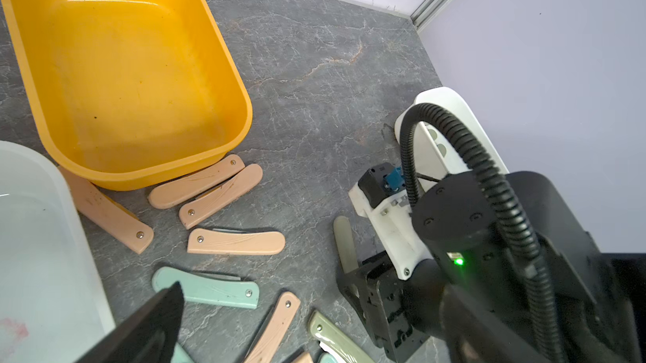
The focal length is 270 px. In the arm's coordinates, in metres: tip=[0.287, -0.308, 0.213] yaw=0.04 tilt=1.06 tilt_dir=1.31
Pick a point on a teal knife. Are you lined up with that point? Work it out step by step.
Teal knife: pixel (217, 290)
Spot straight below the gripper: (206, 309)
Gap right in the picture ≈ 0.007 m
Gap up in the picture ≈ 0.015 m
Picture right, in the arm's axes = (cos(yaw), sin(yaw)) = (cos(0.04), sin(0.04)) = (0.999, 0.040)
Picture up, in the arm's axes = (-sin(yaw), cos(yaw)) = (-0.040, 0.999)
Move = gap right · picture right + gap up · picture up = 0.007 · (0.999, 0.040) + 0.015 · (-0.040, 0.999) = (0.006, 0.015) m
New position = tip + move = (0.287, -0.308) + (0.006, 0.015) = (0.293, -0.293) m
Distance to move = √(0.006² + 0.015²) = 0.016 m
Lined up (within 0.02 m)? 0.016 < 0.02, so yes
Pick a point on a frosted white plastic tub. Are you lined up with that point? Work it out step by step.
Frosted white plastic tub: pixel (15, 312)
Spot straight below the gripper: (206, 309)
Gap right in the picture ≈ -0.133 m
Gap up in the picture ≈ -0.003 m
Picture right, in the arm's axes = (cos(yaw), sin(yaw)) = (cos(0.04), sin(0.04)) = (0.999, 0.040)
Picture up, in the arm's axes = (-sin(yaw), cos(yaw)) = (-0.040, 0.999)
Move = gap right · picture right + gap up · picture up = -0.133 · (0.999, 0.040) + (-0.003) · (-0.040, 0.999) = (-0.133, -0.008) m
New position = tip + move = (0.287, -0.308) + (-0.133, -0.008) = (0.154, -0.316) m
Distance to move = √((-0.133)² + (-0.008)²) = 0.133 m
Lined up (within 0.02 m)? 0.133 ≥ 0.02, so no
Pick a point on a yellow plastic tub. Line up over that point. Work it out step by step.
Yellow plastic tub: pixel (139, 98)
Spot straight below the gripper: (206, 309)
Gap right in the picture ≈ -0.104 m
Gap up in the picture ≈ 0.190 m
Picture right, in the arm's axes = (cos(yaw), sin(yaw)) = (cos(0.04), sin(0.04)) = (0.999, 0.040)
Picture up, in the arm's axes = (-sin(yaw), cos(yaw)) = (-0.040, 0.999)
Move = gap right · picture right + gap up · picture up = -0.104 · (0.999, 0.040) + 0.190 · (-0.040, 0.999) = (-0.111, 0.186) m
New position = tip + move = (0.287, -0.308) + (-0.111, 0.186) = (0.176, -0.122) m
Distance to move = √((-0.111)² + 0.186²) = 0.217 m
Already lined up (within 0.02 m)? 0.217 ≥ 0.02, so no
